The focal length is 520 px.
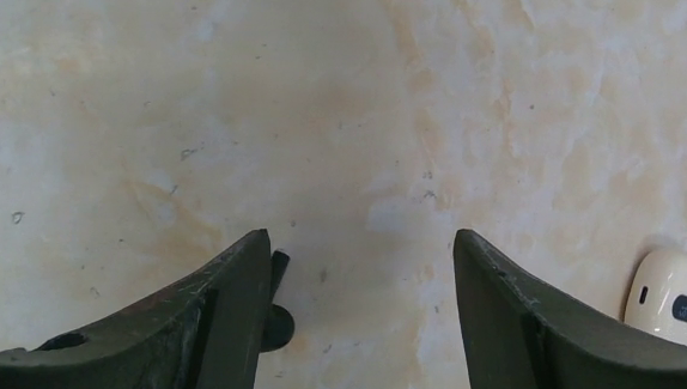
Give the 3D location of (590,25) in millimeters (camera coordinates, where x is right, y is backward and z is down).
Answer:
(110, -220, -75)

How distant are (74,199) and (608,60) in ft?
0.72

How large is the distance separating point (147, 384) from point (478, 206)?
0.16 metres

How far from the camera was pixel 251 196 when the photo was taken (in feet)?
0.55

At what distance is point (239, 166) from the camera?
6.43 inches

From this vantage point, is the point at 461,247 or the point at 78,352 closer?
the point at 78,352

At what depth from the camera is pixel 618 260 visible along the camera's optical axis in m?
0.25

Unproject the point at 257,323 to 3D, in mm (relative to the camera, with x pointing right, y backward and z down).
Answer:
(-21, -132, 32)

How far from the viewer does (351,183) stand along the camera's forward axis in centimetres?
18.1

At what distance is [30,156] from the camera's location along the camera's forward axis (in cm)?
14.0

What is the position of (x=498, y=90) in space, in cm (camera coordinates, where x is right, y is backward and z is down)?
(6.2, -20.2, -4.2)

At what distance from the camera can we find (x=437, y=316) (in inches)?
8.09

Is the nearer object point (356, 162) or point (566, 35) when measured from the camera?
point (356, 162)

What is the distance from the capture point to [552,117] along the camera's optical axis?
21.7 cm

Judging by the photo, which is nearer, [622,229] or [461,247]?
[461,247]

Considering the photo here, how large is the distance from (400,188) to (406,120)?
0.03m

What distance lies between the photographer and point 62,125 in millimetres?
142

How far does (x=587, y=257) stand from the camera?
0.785ft

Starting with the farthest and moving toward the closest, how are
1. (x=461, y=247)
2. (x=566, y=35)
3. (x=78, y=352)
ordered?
(x=566, y=35)
(x=461, y=247)
(x=78, y=352)

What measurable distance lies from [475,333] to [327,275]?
7.4 cm

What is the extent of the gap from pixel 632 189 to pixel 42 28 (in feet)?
0.82

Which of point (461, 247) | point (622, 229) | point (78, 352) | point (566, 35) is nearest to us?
point (78, 352)

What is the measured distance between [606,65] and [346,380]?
17.7 centimetres
